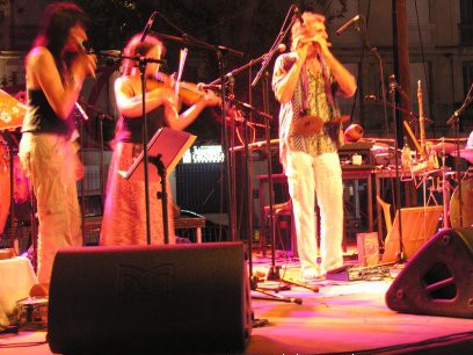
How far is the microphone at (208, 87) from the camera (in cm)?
541.0
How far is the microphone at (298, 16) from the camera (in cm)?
561.7
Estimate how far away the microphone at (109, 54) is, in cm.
446.9
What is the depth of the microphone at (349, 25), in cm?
642.0
